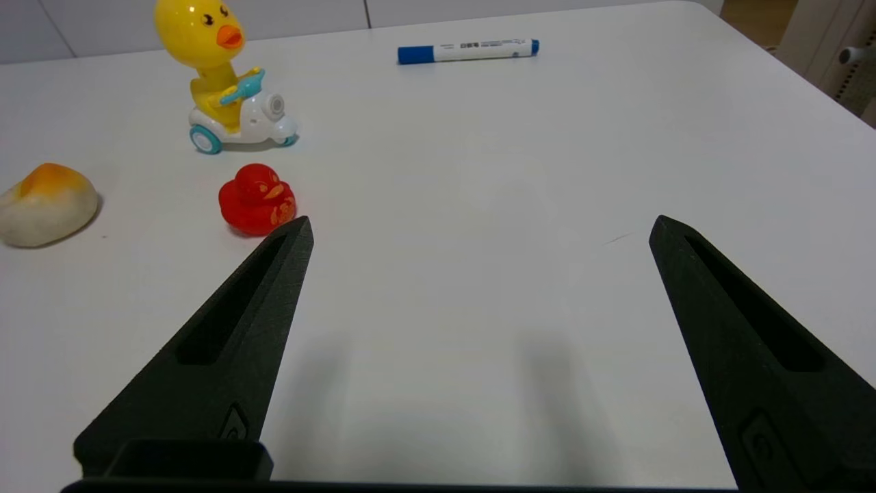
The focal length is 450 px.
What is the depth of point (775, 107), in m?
0.34
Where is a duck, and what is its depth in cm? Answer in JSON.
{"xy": [256, 199], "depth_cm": 27.3}
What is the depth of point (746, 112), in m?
0.34
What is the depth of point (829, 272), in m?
0.23
